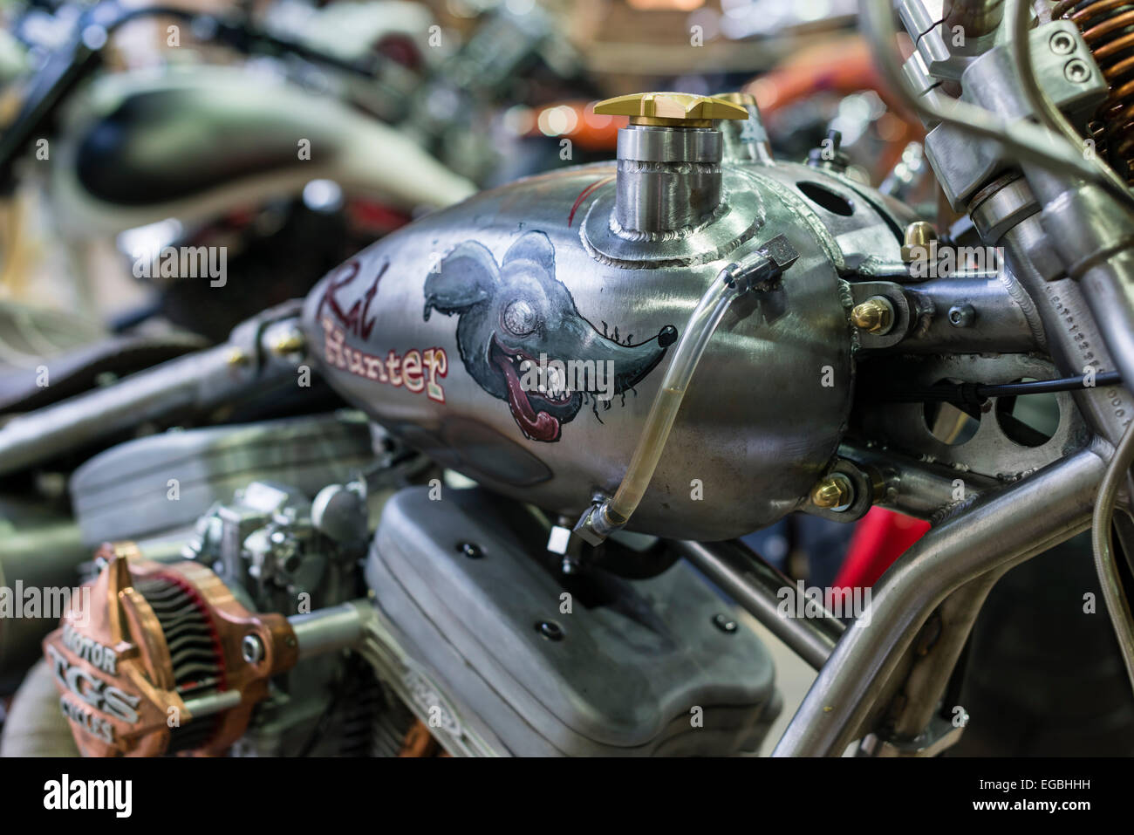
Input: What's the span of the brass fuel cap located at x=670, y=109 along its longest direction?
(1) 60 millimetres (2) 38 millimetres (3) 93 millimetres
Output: (3) 93 millimetres
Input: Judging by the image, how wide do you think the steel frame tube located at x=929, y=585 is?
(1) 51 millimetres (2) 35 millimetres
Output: (2) 35 millimetres
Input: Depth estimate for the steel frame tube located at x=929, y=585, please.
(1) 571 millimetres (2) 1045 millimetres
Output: (2) 1045 millimetres
